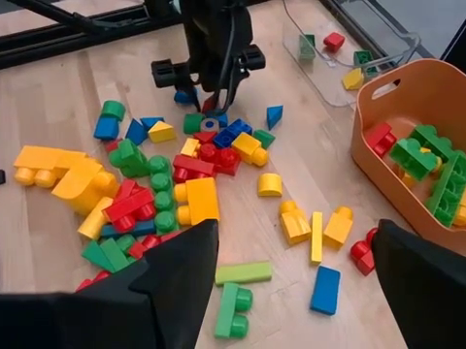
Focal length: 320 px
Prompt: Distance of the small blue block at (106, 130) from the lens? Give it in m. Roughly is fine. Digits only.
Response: 0.52

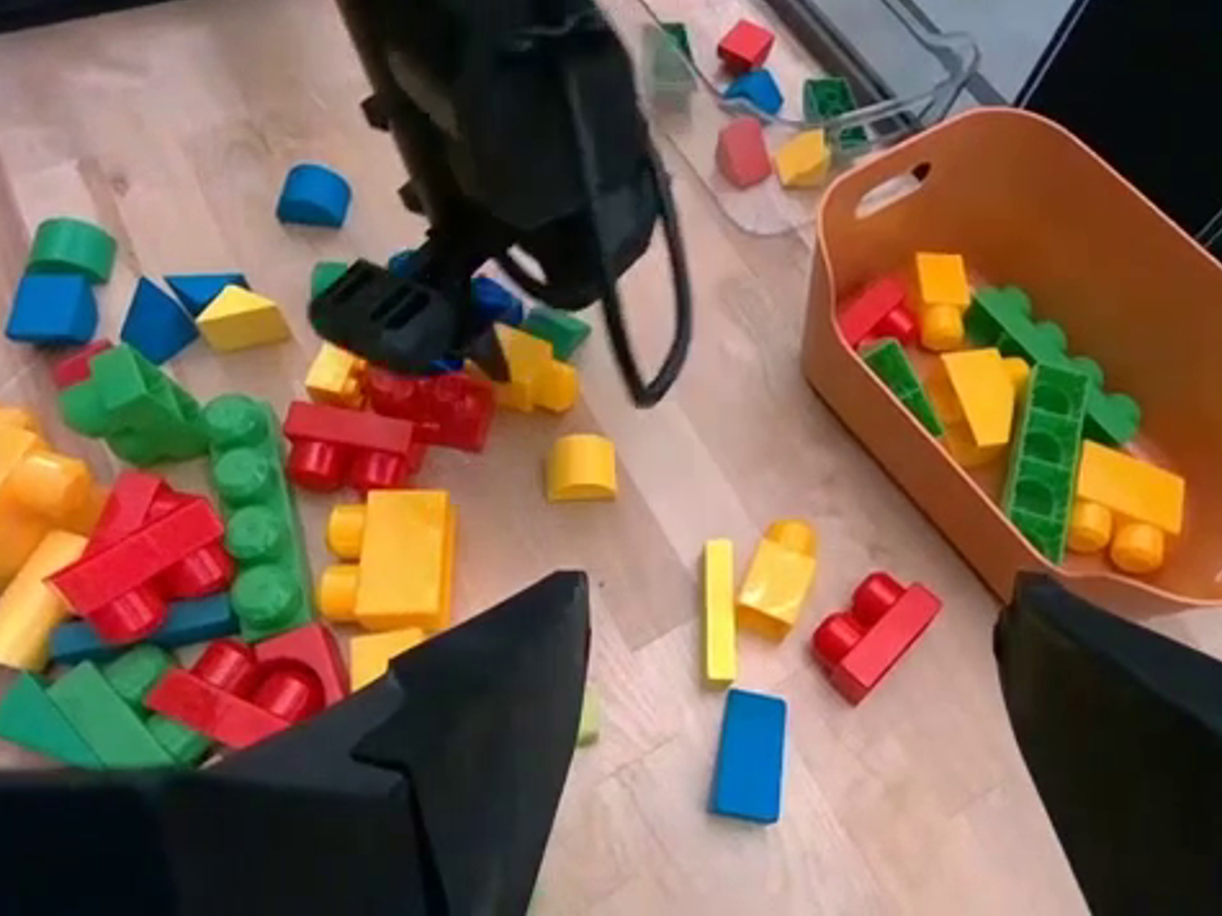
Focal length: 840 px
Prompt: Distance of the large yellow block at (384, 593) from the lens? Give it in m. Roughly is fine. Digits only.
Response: 0.38

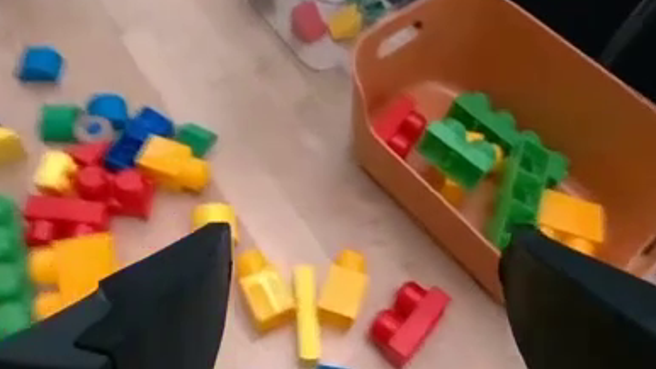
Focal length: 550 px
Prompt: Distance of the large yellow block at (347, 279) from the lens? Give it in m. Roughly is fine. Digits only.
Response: 0.43

